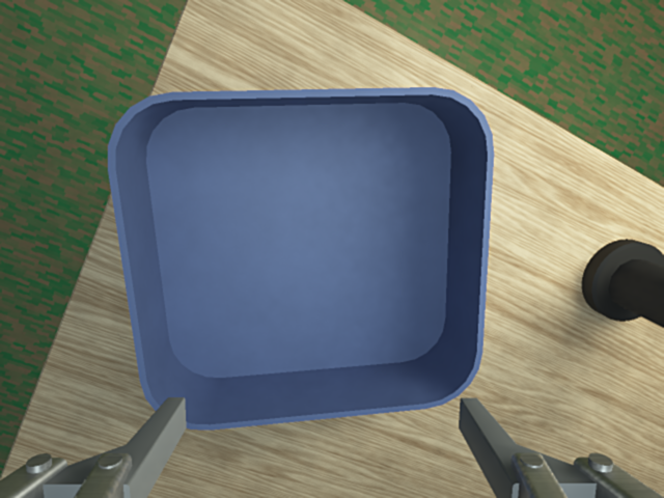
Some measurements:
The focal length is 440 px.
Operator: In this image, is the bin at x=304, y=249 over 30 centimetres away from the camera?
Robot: yes
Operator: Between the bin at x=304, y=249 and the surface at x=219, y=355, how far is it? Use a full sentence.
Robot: The surface at x=219, y=355 and the bin at x=304, y=249 are 14.2 centimetres apart.
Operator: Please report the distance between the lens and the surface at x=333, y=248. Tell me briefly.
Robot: The camera depth at the surface at x=333, y=248 is 44.5 centimetres.
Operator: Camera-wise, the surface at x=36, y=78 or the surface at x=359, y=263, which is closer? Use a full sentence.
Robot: Of the surface at x=36, y=78 and the surface at x=359, y=263, the one in front from the camera's view is the surface at x=359, y=263.
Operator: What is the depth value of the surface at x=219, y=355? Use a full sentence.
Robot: From the lens, the surface at x=219, y=355 is about 45.8 centimetres away.
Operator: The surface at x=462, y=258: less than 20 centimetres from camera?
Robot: no
